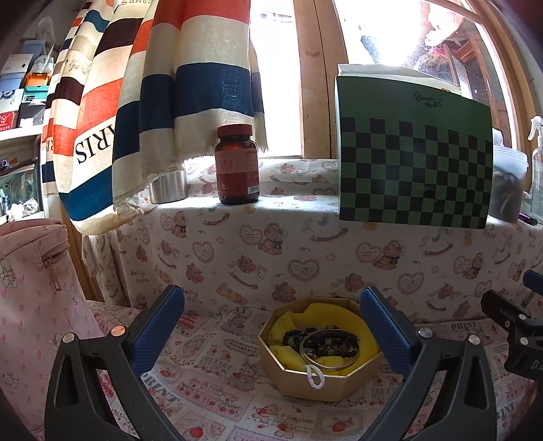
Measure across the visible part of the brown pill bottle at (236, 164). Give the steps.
True size ~ 5.3 cm
Opposite edges: (216, 166), (258, 162)
Size in pixels = sqrt((258 - 216)**2 + (166 - 162)**2) = 42 px
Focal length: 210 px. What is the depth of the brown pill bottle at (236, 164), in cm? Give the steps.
Depth = focal length * true size / size in pixels = 210 * 5.3 / 42 = 26.5 cm
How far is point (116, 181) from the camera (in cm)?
18.8
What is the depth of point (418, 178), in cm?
14.5
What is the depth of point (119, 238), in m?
0.306
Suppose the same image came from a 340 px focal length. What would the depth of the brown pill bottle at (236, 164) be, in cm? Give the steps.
Depth = focal length * true size / size in pixels = 340 * 5.3 / 42 = 42.9 cm
